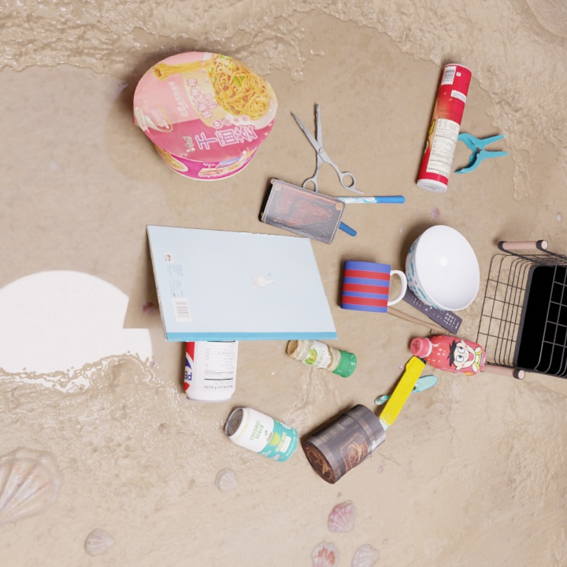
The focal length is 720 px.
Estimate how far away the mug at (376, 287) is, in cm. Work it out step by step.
Opposite edges: (340, 287), (407, 287)
Actual span across the line of sight ≈ 10.6 cm
Apparent span = 407 - 340 = 67 px
Distance = focal length * actual span / apparent span = 720 * 10.6 / 67 = 113.9 cm
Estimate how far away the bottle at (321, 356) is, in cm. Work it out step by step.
Opposite edges: (287, 344), (355, 368)
Actual span across the line of sight ≈ 11.3 cm
Apparent span = sqrt((355 - 287)^2 + (368 - 344)^2) = 72 px
Distance = focal length * actual span / apparent span = 720 * 11.3 / 72 = 113.0 cm
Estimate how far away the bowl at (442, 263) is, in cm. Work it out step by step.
Opposite edges: (442, 225), (442, 310)
Actual span across the line of sight ≈ 14.3 cm
Apparent span = 310 - 225 = 85 px
Distance = focal length * actual span / apparent span = 720 * 14.3 / 85 = 121.1 cm
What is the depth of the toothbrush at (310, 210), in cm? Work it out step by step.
Opposite edges: (266, 204), (356, 233)
Actual span across the line of sight ≈ 14.8 cm
Apparent span = sqrt((356 - 266)^2 + (233 - 204)^2) = 95 px
Distance = focal length * actual span / apparent span = 720 * 14.8 / 95 = 112.2 cm
